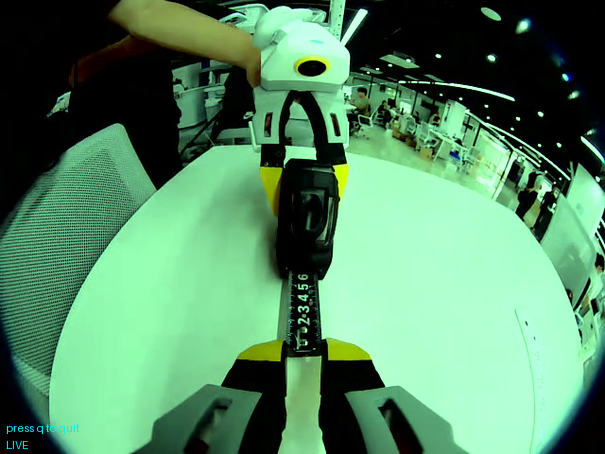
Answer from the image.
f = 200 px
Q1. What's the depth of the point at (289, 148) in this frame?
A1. 48.0 cm

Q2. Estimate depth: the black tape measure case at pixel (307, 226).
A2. 14.4 cm

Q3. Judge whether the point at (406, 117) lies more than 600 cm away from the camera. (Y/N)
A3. N

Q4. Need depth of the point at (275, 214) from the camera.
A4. 18.4 cm

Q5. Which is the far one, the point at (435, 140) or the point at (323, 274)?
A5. The point at (435, 140)

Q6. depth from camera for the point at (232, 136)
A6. 81.3 cm

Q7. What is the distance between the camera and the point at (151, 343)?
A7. 10.6 cm

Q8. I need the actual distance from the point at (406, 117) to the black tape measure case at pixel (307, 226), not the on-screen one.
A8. 521.2 cm

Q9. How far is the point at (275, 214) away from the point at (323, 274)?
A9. 7.1 cm

